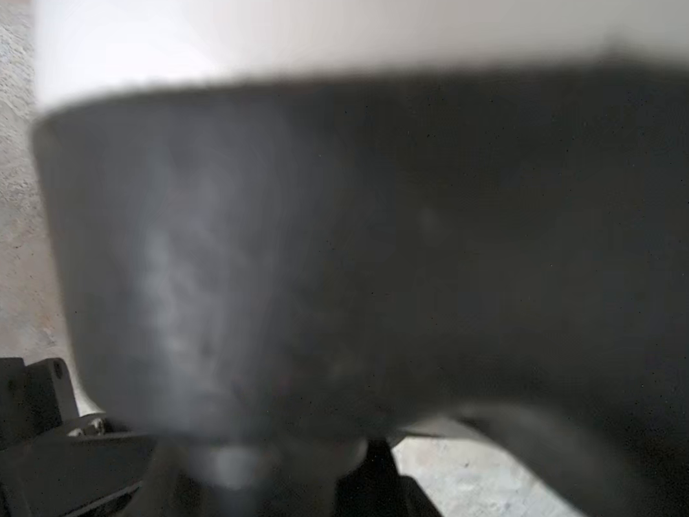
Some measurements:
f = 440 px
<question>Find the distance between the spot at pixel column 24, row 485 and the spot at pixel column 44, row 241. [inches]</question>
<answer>approx 6.5in</answer>
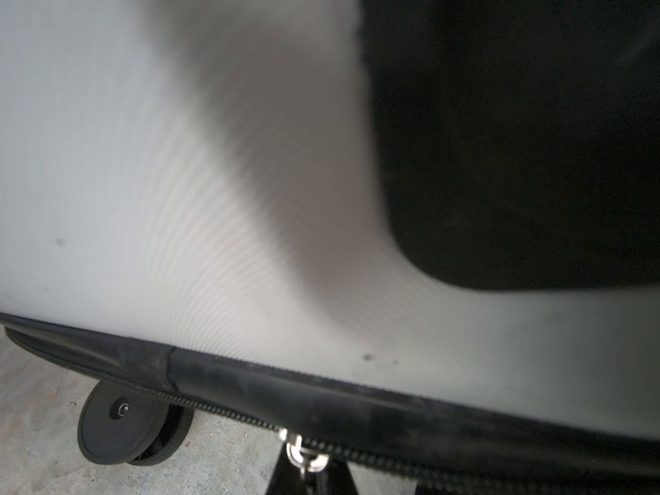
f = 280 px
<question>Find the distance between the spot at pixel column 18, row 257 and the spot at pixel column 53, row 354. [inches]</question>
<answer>approx 2.4in</answer>
